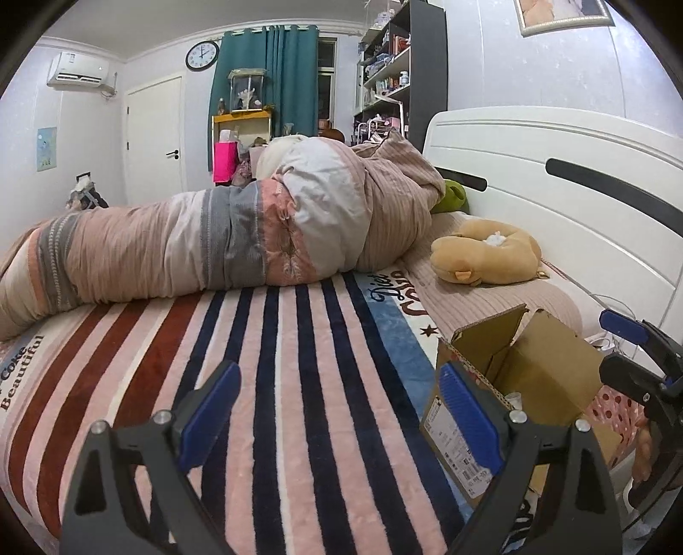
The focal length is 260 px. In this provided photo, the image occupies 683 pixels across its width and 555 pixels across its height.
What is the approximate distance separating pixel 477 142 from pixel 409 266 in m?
0.696

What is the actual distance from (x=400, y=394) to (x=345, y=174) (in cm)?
45.6

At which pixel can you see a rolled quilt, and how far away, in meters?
[239, 239], 0.551 meters

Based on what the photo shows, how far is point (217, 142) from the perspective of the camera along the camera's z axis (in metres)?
2.107

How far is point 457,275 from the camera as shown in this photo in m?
0.490

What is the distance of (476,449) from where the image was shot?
2.71 inches

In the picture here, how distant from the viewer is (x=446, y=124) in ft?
3.488

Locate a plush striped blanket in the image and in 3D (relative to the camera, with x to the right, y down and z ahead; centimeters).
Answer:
(273, 363), at (-11.5, 12.6, 42.3)

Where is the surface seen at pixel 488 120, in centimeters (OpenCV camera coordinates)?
(60.0, -68.3, 77.4)

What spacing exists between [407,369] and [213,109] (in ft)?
9.859

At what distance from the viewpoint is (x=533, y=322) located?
0.928 feet

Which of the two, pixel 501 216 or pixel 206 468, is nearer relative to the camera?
pixel 206 468

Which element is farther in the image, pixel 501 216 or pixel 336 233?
pixel 501 216

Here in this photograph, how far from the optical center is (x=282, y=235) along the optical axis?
1.972ft

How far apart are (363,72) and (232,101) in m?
1.371

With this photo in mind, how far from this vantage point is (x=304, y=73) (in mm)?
2079

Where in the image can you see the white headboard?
[555,183]

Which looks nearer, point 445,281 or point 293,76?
point 445,281

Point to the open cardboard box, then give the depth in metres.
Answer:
(533, 384), 0.250 metres

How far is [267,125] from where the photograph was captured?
7.425 feet

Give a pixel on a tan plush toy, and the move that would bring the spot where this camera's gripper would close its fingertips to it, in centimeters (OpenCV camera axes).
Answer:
[486, 256], offset (31.0, -10.4, 36.1)

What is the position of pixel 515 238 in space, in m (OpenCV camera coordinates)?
(0.461, -0.132, 0.570)
